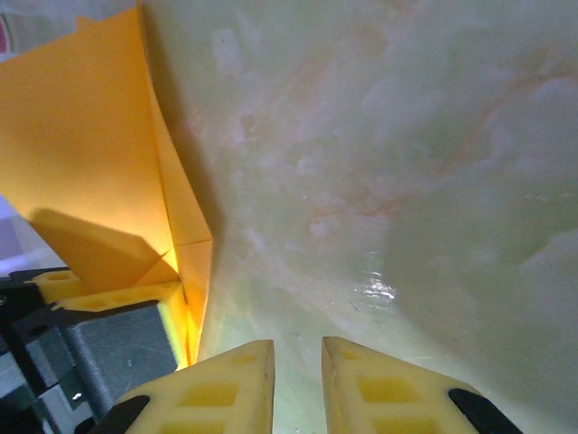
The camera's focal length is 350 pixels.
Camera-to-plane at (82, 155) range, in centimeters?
15.3 centimeters
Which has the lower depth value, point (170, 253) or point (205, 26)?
point (205, 26)
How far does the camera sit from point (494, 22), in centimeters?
6.6 centimeters
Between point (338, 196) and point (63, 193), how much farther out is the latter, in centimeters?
5.3 centimeters
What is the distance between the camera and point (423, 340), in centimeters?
9.7 centimeters
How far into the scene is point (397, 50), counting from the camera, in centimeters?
7.9 centimeters
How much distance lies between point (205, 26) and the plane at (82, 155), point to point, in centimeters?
8.0 centimeters
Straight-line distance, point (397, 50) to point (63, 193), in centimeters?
15.0 centimeters
